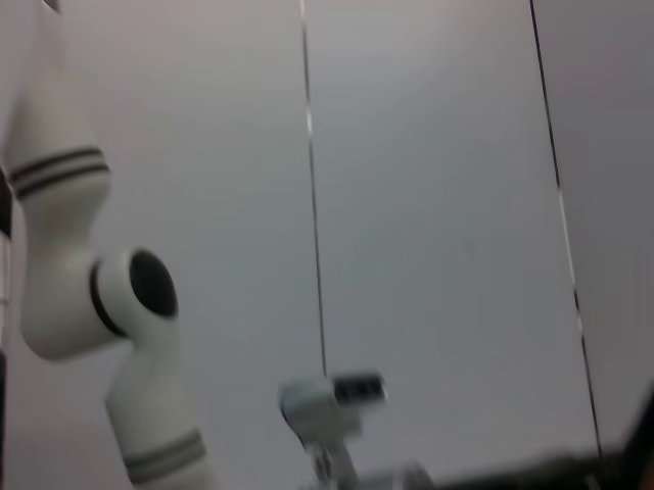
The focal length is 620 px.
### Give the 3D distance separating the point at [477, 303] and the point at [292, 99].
41.0 cm.

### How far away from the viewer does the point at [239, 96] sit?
91.3 cm.

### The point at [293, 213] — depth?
89.5 cm.

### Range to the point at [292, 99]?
92.5 cm.

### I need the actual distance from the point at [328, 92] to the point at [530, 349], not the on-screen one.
48.9 cm.

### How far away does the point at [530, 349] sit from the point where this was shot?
92.0 cm.

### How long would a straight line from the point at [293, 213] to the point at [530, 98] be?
42.6 cm.

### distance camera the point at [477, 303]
92.0 cm.

